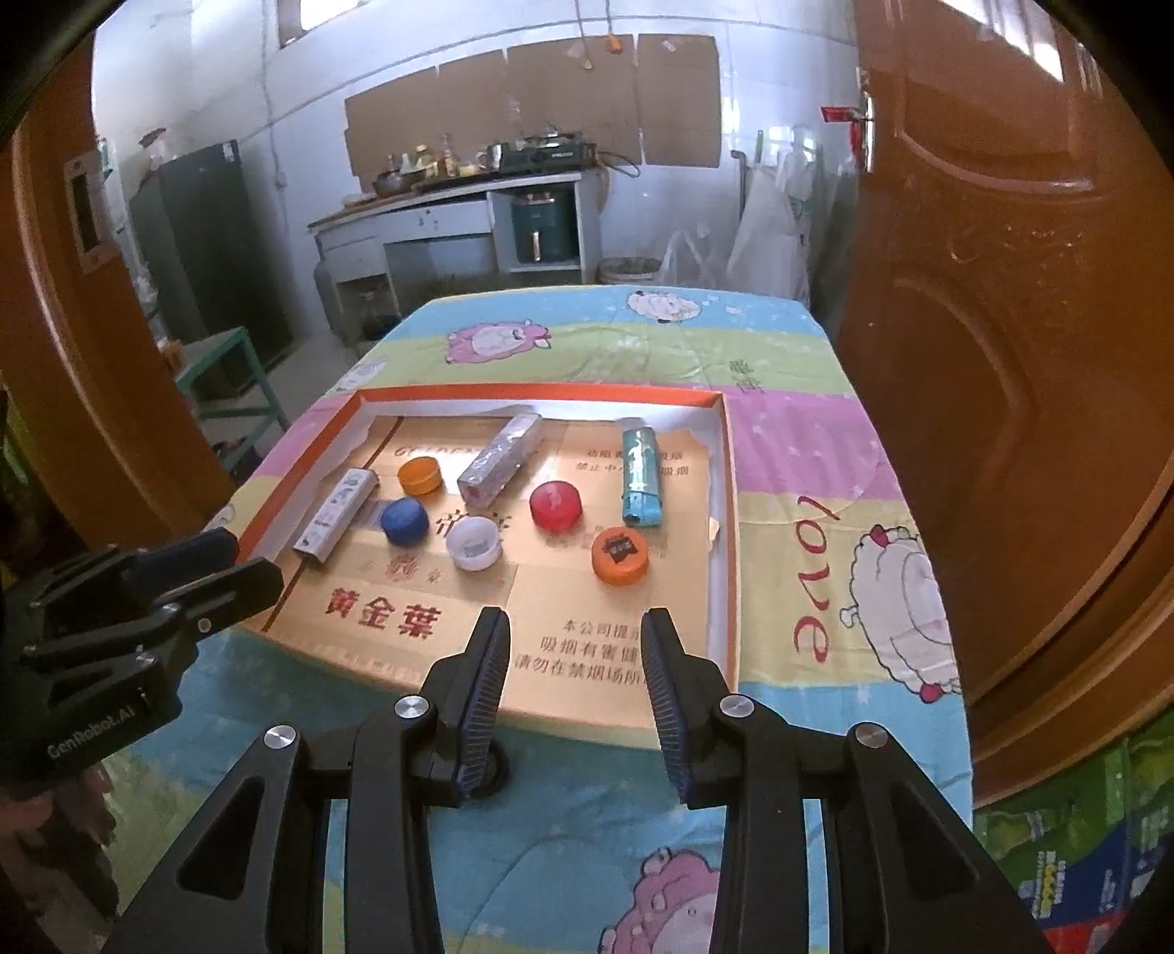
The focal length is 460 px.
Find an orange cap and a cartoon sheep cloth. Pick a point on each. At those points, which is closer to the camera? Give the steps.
Orange cap: at (617, 551), depth ≈ 22.9 cm
Cartoon sheep cloth: at (899, 610), depth ≈ 20.0 cm
Depths: 20.0 < 22.9
Closer to the camera: cartoon sheep cloth
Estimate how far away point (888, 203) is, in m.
0.54
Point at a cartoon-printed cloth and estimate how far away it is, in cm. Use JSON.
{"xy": [588, 856], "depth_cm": 14.0}
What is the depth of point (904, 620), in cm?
19.6
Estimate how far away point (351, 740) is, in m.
0.07
